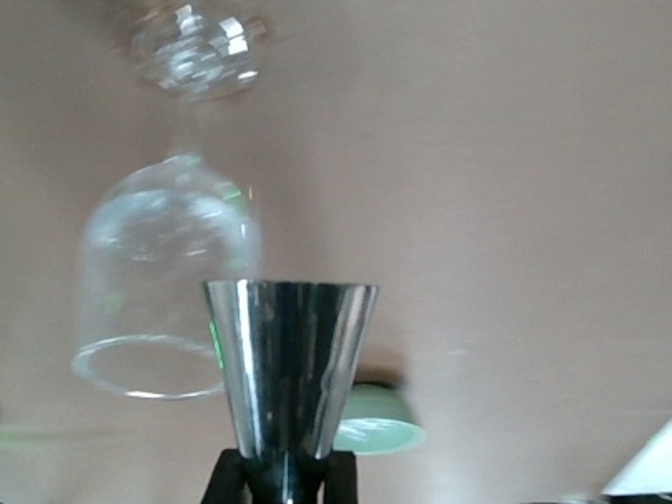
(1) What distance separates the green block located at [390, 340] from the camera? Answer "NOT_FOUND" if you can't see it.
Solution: NOT_FOUND
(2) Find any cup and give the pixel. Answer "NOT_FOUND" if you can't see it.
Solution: [286, 361]
